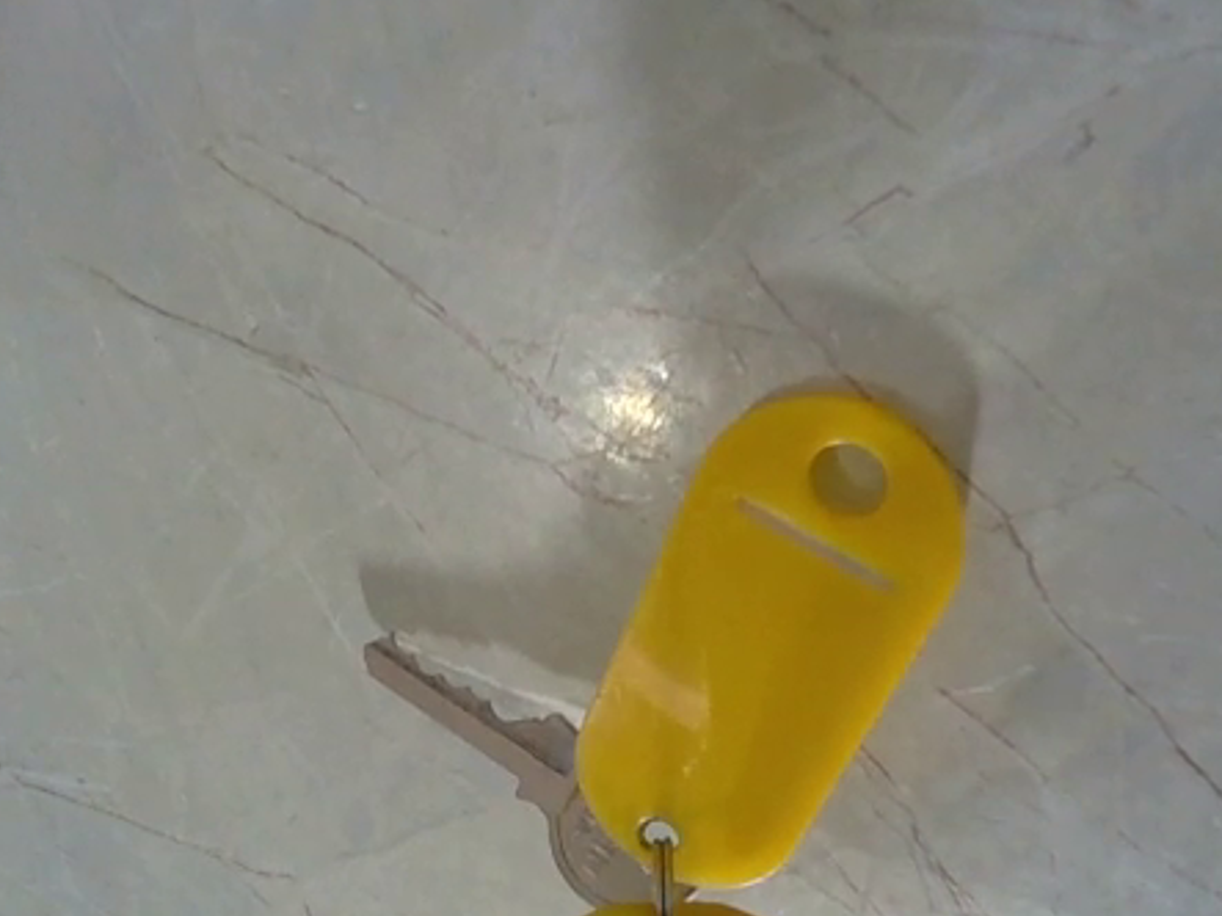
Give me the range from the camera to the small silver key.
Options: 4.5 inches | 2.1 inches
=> 4.5 inches
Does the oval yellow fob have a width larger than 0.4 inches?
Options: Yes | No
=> Yes
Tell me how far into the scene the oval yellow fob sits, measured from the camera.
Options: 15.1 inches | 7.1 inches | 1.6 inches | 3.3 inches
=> 3.3 inches
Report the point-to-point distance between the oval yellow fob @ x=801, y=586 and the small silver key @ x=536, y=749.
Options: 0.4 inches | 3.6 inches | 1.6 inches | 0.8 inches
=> 1.6 inches
